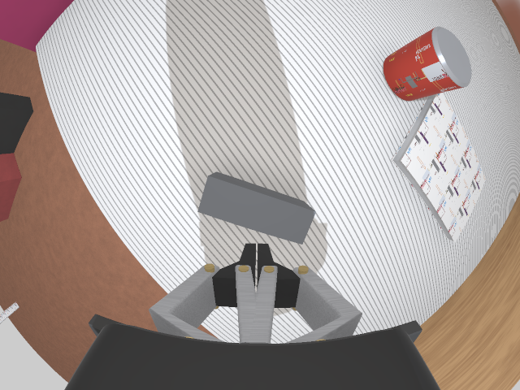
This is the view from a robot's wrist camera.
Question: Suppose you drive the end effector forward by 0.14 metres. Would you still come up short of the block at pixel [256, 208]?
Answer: No.

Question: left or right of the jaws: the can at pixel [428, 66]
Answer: Right.

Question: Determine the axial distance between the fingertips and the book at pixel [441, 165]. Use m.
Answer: 0.128 metres.

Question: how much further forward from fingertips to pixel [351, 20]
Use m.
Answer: 0.164 metres.

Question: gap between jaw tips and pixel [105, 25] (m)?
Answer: 0.393 metres.

